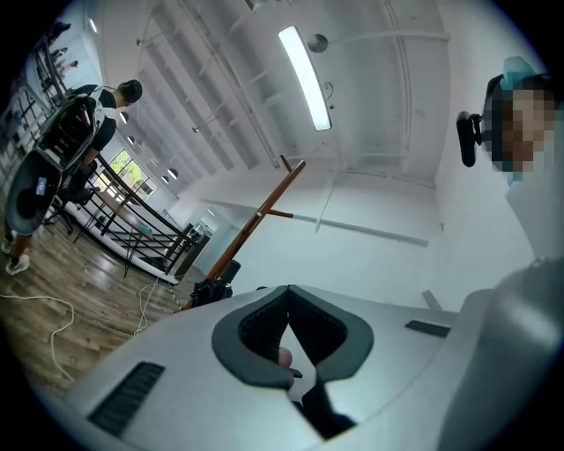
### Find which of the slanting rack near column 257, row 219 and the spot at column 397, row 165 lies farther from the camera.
the spot at column 397, row 165

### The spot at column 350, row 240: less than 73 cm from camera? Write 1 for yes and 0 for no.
0

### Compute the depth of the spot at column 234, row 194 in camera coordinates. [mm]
3032 mm or so.

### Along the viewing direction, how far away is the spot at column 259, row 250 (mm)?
1787 mm.

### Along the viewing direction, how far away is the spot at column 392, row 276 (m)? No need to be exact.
Around 1.02 m.

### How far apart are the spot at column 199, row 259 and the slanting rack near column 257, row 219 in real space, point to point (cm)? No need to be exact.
Somewhere around 520 cm.

